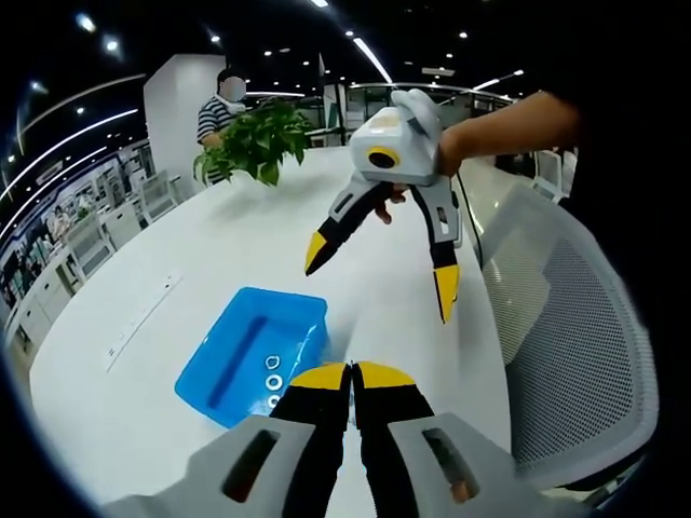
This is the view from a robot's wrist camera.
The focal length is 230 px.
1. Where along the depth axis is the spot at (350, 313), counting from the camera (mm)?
302
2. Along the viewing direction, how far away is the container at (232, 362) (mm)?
235
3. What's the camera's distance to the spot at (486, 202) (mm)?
2480
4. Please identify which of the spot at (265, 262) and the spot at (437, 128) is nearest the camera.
spot at (437, 128)
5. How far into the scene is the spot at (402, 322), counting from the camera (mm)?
284
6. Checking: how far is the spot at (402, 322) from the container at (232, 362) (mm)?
223
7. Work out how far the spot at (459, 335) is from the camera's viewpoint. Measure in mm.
255
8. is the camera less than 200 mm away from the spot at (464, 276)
Nope
